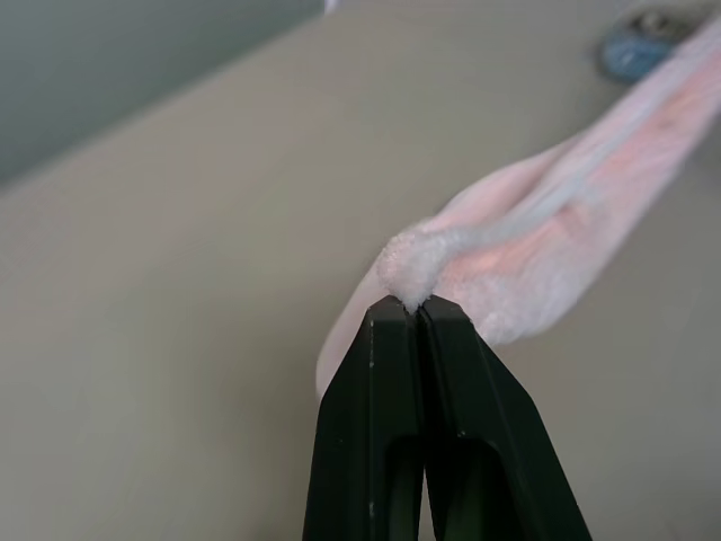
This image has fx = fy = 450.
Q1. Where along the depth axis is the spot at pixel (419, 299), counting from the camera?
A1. 0.087 m.

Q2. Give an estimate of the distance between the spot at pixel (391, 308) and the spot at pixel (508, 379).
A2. 0.025 m.

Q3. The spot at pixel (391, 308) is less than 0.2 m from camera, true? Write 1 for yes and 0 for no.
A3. 1

